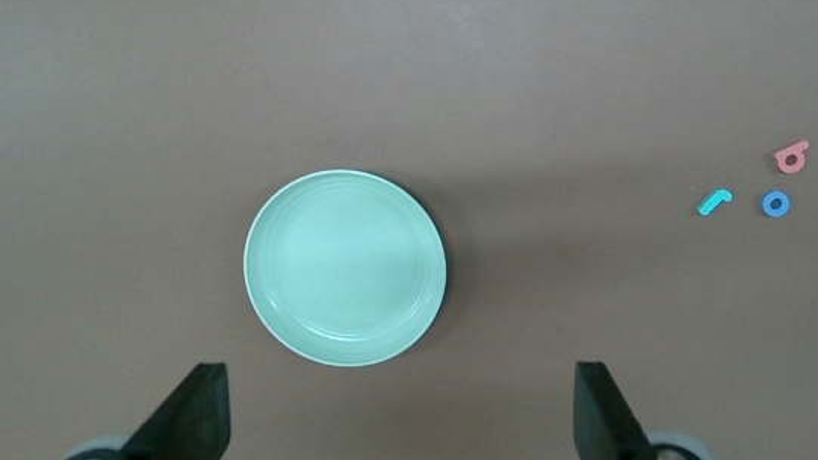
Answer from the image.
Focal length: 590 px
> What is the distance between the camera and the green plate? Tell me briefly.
Close to 23.1 in.
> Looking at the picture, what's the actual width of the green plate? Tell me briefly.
Somewhere near 7.8 in.
